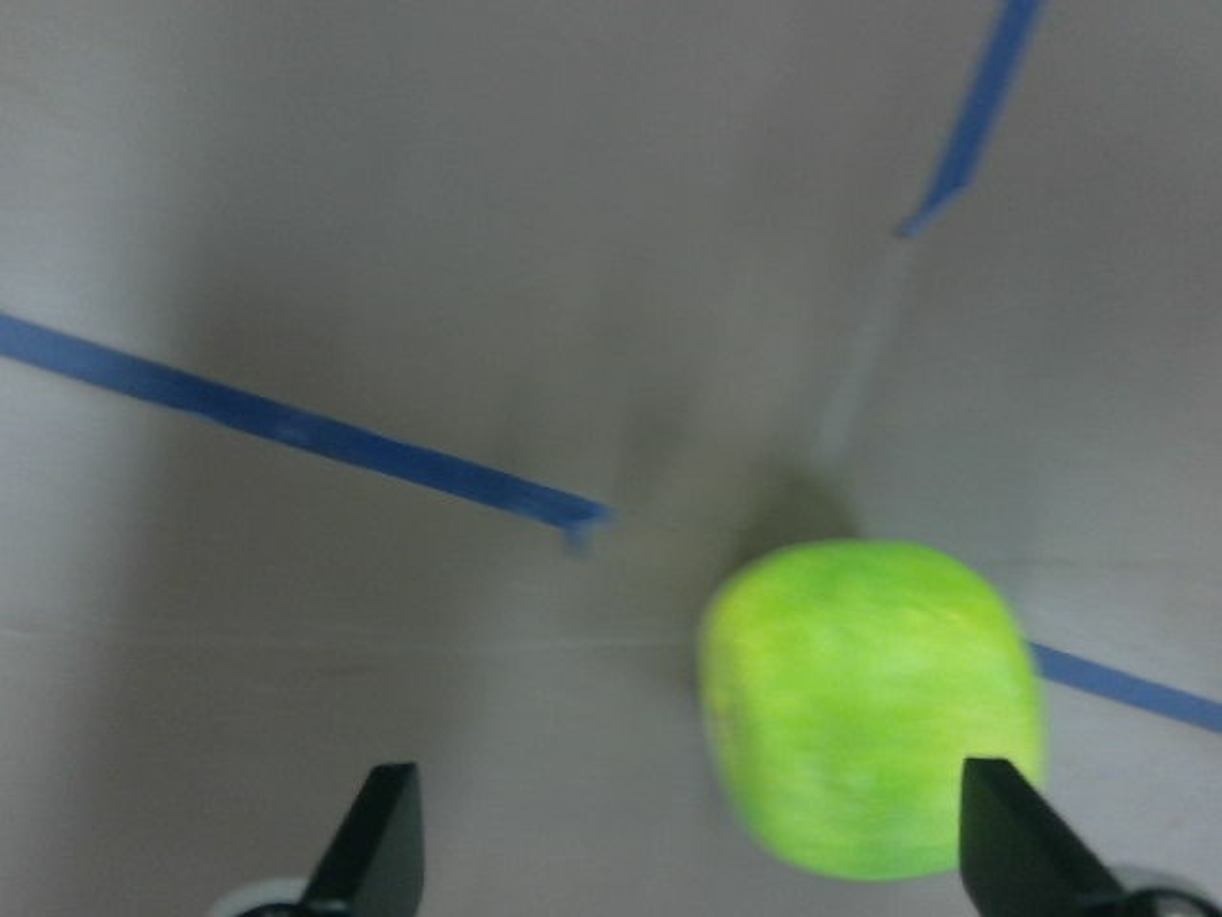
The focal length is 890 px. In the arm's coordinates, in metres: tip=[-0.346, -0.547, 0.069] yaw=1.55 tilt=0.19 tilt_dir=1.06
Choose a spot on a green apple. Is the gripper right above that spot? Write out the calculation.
Green apple: pixel (863, 663)
Spot straight below the gripper: (610, 607)
Error right in the picture ≈ 0.045 m
Error up in the picture ≈ 0.007 m, ignoring height (the point only appears below the landing spot because of the viewpoint)
Picture right, in the arm's axes = (cos(yaw), sin(yaw)) = (cos(1.55), sin(1.55)) = (0.021, 1.000)
Picture up, in the arm's axes = (-sin(yaw), cos(yaw)) = (-1.000, 0.021)
Move = error right × picture right + error up × picture up = 0.045 × (0.021, 1.000) + 0.007 × (-1.000, 0.021) = (-0.006, 0.045) m
Target = tip + move = (-0.346, -0.547) + (-0.006, 0.045) = (-0.352, -0.502) m
Distance to move = √((-0.006)² + 0.045²) = 0.045 m
Lined up (within 0.02 m)? 0.045 ≥ 0.02, so no
